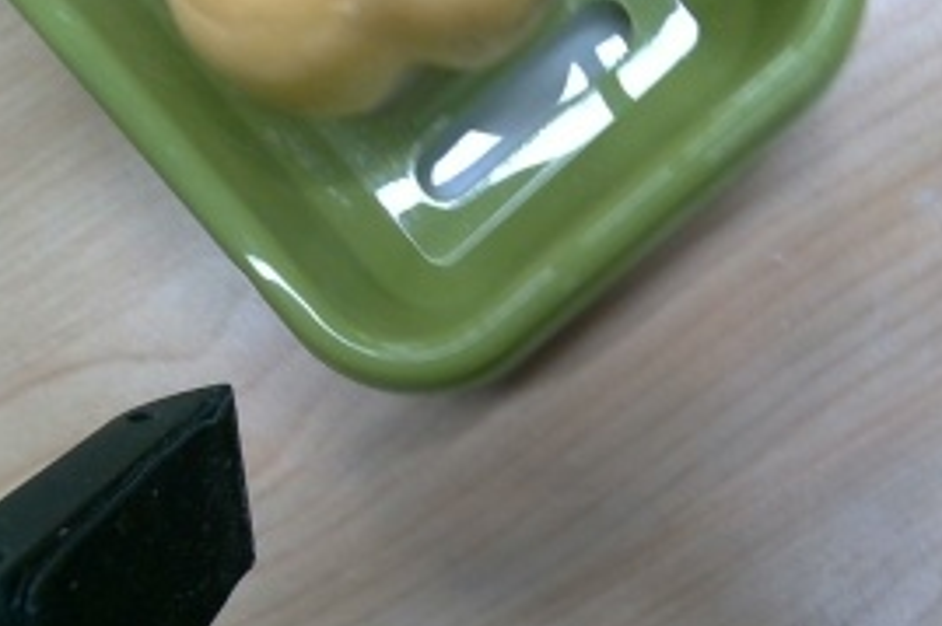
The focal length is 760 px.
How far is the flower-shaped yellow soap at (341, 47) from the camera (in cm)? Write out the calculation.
Actual size ≈ 4.3 cm
Edge pixels: (194, 47), (513, 47)
Apparent size = 513 - 194 = 319 px
Depth = focal length · actual size / apparent size = 760 · 4.3 / 319 = 10.2 cm
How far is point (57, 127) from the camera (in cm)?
14.0
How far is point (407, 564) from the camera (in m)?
0.145
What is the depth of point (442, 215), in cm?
13.1
